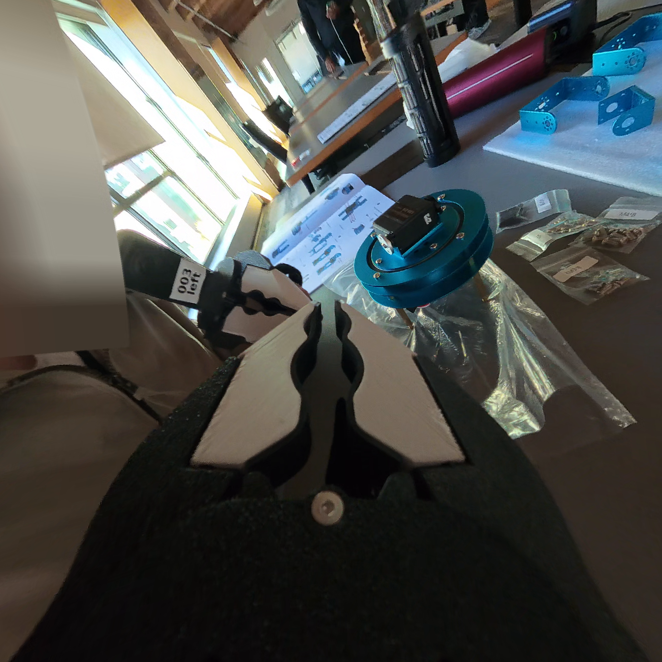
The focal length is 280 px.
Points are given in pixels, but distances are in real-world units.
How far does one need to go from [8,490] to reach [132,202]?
3.135m

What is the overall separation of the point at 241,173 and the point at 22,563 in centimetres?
519.4

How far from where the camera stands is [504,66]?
0.432m

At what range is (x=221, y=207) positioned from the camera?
4.115 meters

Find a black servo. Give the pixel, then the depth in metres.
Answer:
[404,223], 0.224 metres

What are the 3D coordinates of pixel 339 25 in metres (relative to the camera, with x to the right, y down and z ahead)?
(0.093, -3.247, 2.951)

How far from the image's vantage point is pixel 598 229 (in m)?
0.229

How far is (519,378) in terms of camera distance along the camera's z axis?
0.199m

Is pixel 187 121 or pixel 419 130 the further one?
pixel 187 121

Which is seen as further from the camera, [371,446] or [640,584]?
[640,584]

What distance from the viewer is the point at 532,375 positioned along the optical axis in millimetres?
195

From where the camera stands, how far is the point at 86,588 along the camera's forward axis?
0.148ft

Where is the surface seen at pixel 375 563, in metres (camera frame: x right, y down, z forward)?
(0.007, 0.037, 0.045)

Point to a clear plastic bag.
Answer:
(508,358)

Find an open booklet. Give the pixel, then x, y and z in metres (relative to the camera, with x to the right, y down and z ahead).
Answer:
(322, 229), at (-0.018, -0.214, 0.584)

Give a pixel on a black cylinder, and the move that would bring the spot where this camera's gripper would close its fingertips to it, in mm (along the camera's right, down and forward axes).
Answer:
(426, 100), offset (139, -318, 250)

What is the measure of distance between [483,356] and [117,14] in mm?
5366

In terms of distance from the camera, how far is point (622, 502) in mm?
139

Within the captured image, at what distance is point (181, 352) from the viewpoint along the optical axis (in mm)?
364

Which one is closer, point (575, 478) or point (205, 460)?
point (205, 460)

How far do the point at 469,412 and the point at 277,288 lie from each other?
0.531 ft
